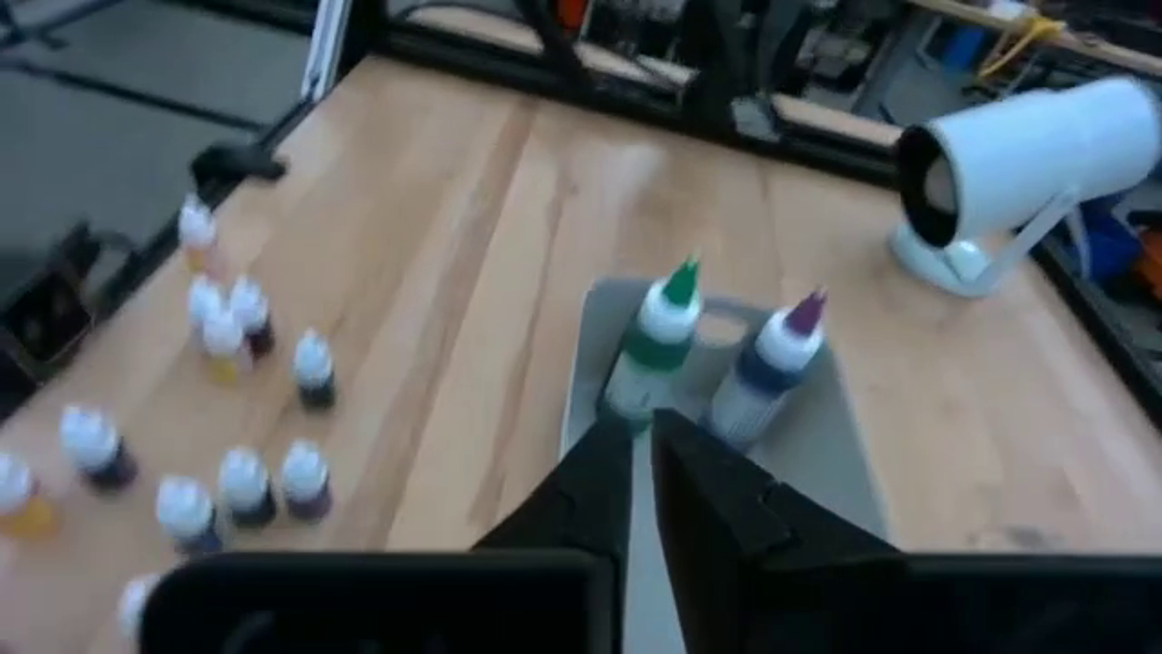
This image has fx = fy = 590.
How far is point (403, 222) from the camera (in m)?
0.434
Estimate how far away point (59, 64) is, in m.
1.895
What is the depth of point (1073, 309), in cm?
54.9
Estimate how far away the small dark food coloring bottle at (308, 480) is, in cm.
23.6
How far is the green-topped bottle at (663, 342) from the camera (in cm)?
29.0
